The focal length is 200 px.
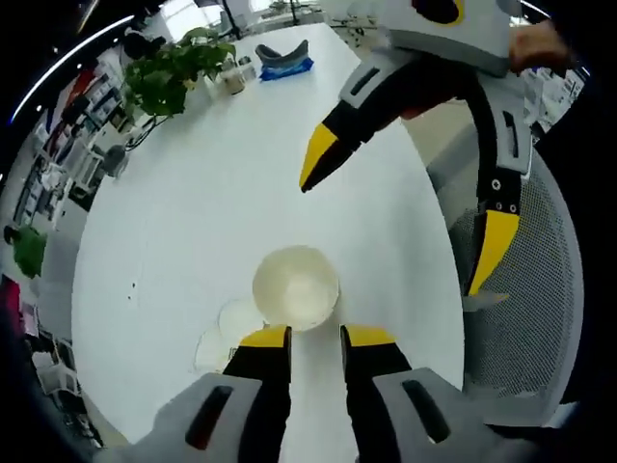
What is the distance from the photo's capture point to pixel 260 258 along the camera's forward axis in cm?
29.1

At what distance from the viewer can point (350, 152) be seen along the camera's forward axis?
14.6 centimetres

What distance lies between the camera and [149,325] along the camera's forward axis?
26.4 cm

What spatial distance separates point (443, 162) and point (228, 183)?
393 millimetres

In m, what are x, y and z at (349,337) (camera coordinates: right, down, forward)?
(0.019, 0.054, 0.093)

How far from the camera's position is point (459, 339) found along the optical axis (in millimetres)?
201

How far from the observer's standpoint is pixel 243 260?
29.3cm

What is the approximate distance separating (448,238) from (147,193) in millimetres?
675

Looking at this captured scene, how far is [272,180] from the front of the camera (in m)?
0.344

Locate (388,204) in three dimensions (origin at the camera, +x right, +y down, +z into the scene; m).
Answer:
(0.115, -0.042, 0.297)

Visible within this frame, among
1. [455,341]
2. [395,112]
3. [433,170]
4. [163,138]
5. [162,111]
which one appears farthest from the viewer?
[163,138]

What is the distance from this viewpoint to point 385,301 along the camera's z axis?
0.799 ft

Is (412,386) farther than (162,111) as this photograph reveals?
No

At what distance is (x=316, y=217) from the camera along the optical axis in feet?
0.997

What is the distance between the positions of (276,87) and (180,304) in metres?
0.604

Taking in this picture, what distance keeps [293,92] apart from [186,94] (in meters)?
0.338

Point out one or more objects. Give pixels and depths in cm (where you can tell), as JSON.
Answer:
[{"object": "round white table", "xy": [193, 212], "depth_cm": 34.5}, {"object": "potted plant", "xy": [174, 77]}, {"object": "grey mesh chair", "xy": [521, 318]}]

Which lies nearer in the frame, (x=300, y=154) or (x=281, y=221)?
(x=281, y=221)
